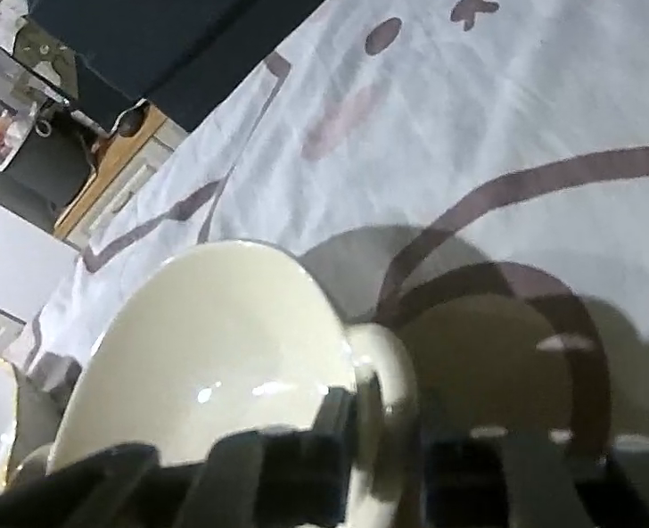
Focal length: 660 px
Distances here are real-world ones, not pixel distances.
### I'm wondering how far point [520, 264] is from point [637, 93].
Looks like 7.9 centimeters.

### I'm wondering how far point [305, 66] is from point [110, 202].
Looks like 190.6 centimeters.

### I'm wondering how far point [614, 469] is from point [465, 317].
Looks like 15.3 centimeters.

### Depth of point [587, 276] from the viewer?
It's 20.4 centimeters away.

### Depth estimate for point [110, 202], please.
It's 215.6 centimeters away.

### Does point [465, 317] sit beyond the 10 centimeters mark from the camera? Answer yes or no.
Yes

